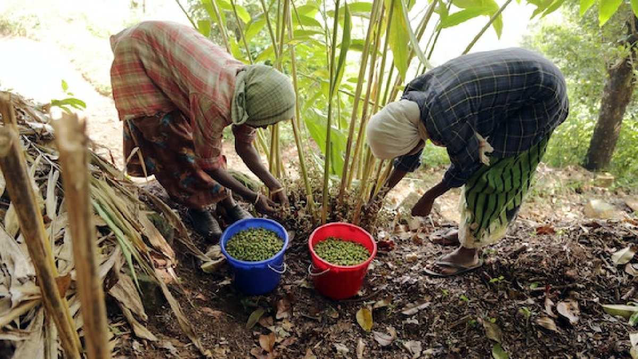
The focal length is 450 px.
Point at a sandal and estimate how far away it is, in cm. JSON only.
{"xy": [452, 266], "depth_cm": 214.5}
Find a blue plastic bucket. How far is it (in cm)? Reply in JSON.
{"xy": [258, 269], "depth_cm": 185.8}
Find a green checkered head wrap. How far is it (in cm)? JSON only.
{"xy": [262, 96], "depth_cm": 169.2}
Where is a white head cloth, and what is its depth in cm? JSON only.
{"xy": [395, 130], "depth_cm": 165.4}
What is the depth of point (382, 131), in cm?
166.3
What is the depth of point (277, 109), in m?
1.72
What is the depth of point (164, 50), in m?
1.79
